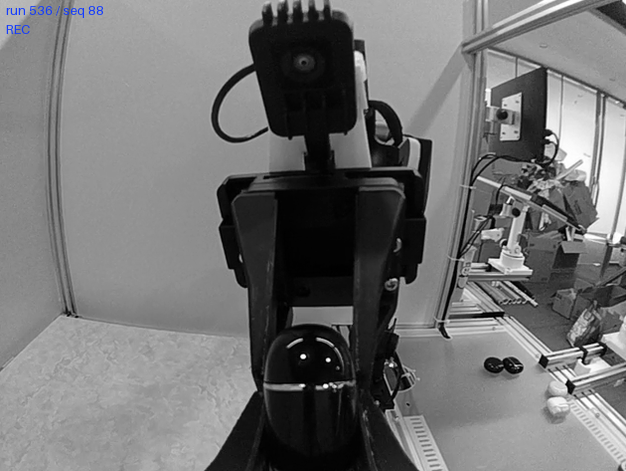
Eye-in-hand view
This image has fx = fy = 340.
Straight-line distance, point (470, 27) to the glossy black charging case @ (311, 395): 88.7 centimeters.
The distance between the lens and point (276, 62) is 10.7 centimeters.
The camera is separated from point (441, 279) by 82.8 centimeters.
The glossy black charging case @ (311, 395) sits 6.5 centimeters from the camera.
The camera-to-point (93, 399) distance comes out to 47.4 centimeters.
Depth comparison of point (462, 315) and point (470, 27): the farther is point (462, 315).
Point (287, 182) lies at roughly 15.1 centimeters from the camera.
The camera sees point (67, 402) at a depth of 44.7 centimeters.
